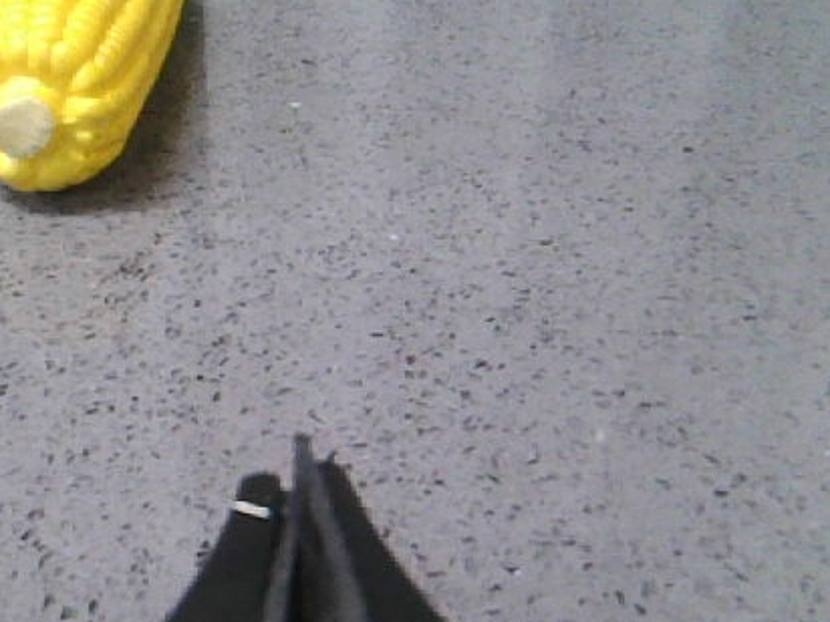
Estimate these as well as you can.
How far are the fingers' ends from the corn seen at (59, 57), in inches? About 6.2 inches
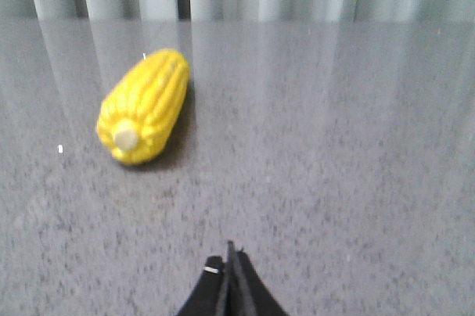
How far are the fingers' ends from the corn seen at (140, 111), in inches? About 6.1 inches
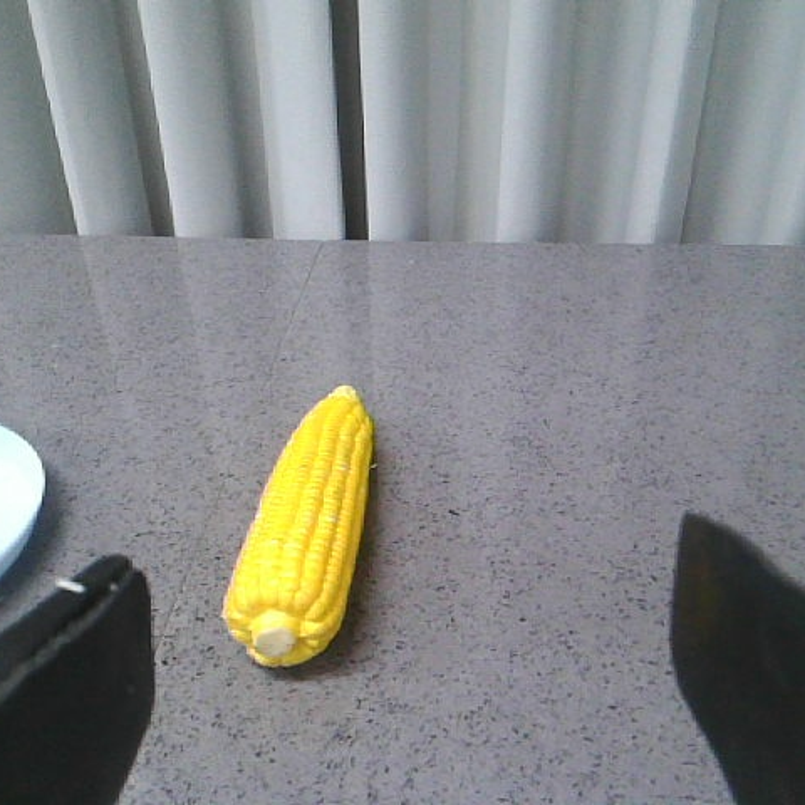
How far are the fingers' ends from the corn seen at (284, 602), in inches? About 8.3 inches
